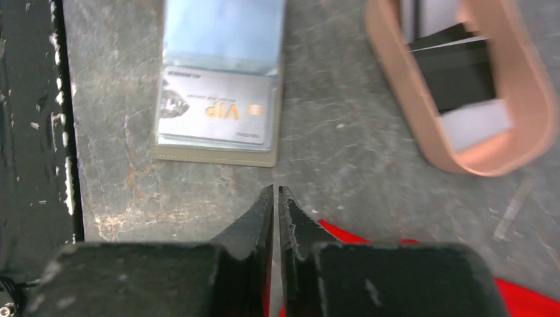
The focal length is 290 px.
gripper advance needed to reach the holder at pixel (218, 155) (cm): 7
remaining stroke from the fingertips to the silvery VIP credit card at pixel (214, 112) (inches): 4
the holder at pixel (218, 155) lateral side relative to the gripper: left
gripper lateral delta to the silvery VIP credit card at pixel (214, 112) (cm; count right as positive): -5
